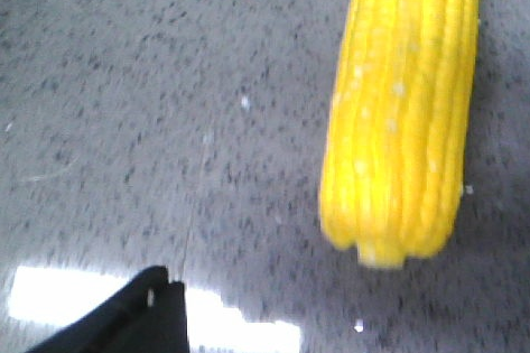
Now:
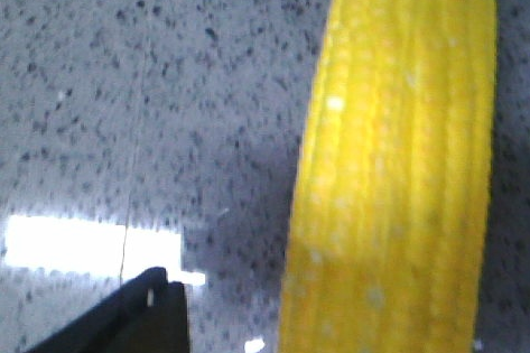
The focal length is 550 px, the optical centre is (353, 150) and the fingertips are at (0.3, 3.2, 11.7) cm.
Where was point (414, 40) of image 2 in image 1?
out of view
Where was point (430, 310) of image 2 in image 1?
[434, 105]
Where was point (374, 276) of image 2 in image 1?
[397, 76]
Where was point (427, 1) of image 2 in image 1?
out of view
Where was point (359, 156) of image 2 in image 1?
[388, 3]
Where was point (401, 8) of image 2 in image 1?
out of view
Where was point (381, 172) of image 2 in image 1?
[403, 9]
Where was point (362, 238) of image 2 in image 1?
[389, 53]
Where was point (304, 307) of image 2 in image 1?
[348, 106]
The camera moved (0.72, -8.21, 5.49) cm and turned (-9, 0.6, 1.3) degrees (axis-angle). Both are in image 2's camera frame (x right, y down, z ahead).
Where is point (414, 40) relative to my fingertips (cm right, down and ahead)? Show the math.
Match in image 1: out of view, so can't triangulate
Depth by eye: about 12.9 cm
Right of the camera = (x - centre x) * depth / focal length = (414 - 353) * 12.9 / 550 = 1.4 cm
Down from the camera = (y - centre y) * depth / focal length = (40 - 150) * 12.9 / 550 = -2.6 cm
From the fingertips = (right, down, depth) - fingertips = (1.4, -2.6, 12.9) - (0.3, 3.2, 11.7) = (1.1, -5.8, 1.2) cm
Between the fingers? no
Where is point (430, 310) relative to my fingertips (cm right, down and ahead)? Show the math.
Match in image 1: (434, 105)
Lens distortion: small
Without the rotation = (434, 105) rotated by (9, -0.6, -1.3) degrees = (428, 14)
Shift in y = 14 - 310 = -296 px
Pixels from centre = 14 - 150 = -136 px
Depth = (focal length * move down - pixels from centre * move ahead) / shift = (550 * (-8.21) - (-136) * 5.49) / (-296) = (-4515.5 - (-746.64)) / (-296) = -3768.86 / (-296) = 12.7 cm
Right of the camera = (x - centre x) * depth / focal length = (430 - 353) * 12.7 / 550 = 1.8 cm
Down from the camera = (y - centre y) * depth / focal length = (310 - 150) * 12.7 / 550 = 3.7 cm
From the fingertips = (right, down, depth) - fingertips = (1.8, 3.7, 12.7) - (0.3, 3.2, 11.7) = (1.5, 0.5, 1.0) cm
Between the fingers? maybe
